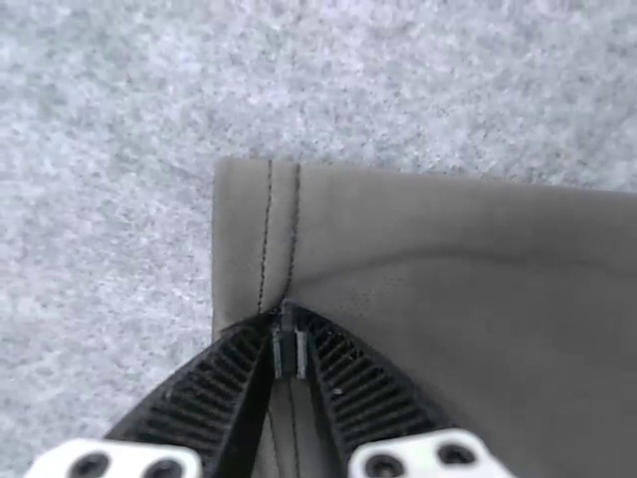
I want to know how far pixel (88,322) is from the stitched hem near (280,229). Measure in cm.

About 5.8 cm

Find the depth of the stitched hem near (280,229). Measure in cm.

About 11.7 cm

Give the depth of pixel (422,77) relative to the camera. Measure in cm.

About 11.6 cm

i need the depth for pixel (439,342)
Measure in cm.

About 12.1 cm

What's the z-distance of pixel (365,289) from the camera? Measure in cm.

About 12.0 cm

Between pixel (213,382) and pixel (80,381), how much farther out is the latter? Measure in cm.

About 3.4 cm

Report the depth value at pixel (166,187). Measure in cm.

About 11.8 cm

